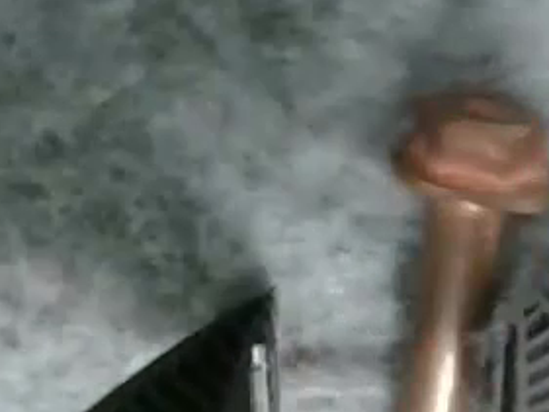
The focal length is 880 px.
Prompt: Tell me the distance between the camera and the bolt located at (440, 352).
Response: approximately 0.113 m

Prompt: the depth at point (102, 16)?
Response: approximately 0.103 m

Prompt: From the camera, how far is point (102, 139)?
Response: approximately 0.107 m

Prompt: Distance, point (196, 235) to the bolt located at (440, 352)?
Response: approximately 0.035 m

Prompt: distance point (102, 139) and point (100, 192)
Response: approximately 0.007 m

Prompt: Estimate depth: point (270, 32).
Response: approximately 0.105 m

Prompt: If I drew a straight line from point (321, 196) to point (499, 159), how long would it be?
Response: approximately 0.023 m

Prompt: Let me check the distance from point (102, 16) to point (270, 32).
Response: approximately 0.020 m

